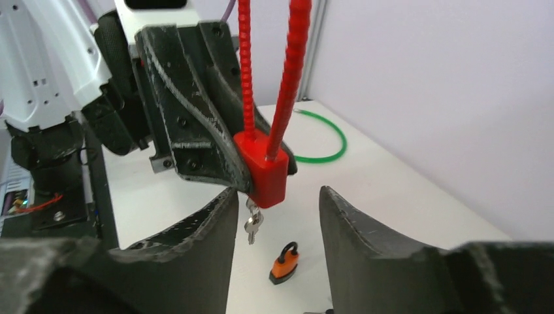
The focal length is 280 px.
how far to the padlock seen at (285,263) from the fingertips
About 29.6 centimeters

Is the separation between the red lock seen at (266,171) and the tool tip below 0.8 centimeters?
No

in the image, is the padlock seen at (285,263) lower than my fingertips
Yes

